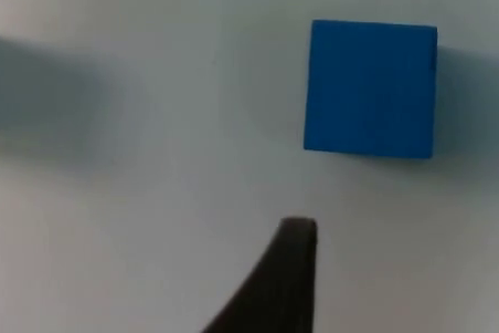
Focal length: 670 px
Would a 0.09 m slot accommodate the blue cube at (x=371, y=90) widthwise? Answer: yes
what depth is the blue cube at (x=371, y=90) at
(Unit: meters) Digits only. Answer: 0.26
